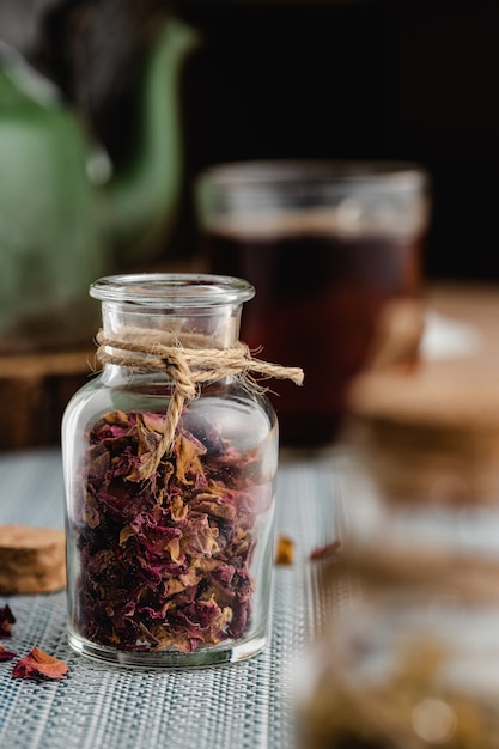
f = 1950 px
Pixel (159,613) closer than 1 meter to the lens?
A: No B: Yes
B
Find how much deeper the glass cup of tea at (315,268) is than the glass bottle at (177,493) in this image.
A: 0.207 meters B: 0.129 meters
A
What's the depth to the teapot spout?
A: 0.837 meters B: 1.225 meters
A
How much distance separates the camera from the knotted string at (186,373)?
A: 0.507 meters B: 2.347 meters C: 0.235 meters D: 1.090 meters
A
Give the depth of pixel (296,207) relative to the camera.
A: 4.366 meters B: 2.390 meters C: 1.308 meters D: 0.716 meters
D
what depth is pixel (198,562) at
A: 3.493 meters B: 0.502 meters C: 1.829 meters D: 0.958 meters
B
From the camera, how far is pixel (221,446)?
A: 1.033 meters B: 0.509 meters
B
